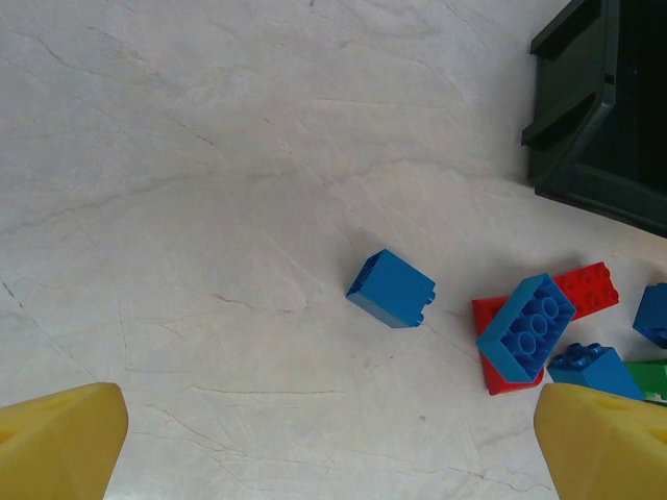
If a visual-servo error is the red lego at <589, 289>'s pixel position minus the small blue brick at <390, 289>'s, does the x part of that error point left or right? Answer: right
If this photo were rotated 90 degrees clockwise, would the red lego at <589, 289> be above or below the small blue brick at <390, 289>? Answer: below
